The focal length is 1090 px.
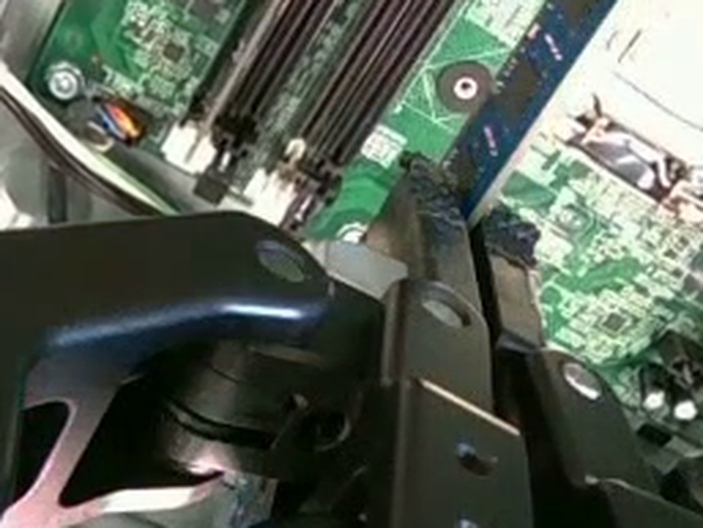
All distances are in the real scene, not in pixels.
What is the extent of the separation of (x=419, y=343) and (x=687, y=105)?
0.449 feet

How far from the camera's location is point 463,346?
0.119 metres

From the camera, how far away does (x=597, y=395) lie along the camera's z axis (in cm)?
12.5

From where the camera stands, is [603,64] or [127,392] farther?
[603,64]

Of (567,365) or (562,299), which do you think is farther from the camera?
(562,299)

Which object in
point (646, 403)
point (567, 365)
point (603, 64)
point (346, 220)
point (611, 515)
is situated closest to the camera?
point (611, 515)

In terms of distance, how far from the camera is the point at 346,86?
230 mm

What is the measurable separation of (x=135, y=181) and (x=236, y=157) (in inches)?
1.04

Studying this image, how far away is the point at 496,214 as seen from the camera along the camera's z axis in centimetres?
16.3

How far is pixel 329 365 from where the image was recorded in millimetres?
112

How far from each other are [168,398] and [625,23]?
5.79 inches

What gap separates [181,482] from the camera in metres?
0.108

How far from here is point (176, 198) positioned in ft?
0.822

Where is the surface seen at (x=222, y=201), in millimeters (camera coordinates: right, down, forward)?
(-28, -14, 241)

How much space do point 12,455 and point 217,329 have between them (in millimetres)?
32

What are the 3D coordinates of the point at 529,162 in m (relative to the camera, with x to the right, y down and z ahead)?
(0.039, -0.022, 0.241)

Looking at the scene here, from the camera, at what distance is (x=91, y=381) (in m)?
0.094

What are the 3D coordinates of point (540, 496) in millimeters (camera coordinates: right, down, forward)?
(19, 23, 108)

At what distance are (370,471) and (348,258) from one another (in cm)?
5.1

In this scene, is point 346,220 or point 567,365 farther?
point 346,220

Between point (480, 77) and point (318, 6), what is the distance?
0.124 ft

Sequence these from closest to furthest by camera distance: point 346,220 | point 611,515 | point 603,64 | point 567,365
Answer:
point 611,515 → point 567,365 → point 603,64 → point 346,220

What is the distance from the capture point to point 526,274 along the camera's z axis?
5.83 inches
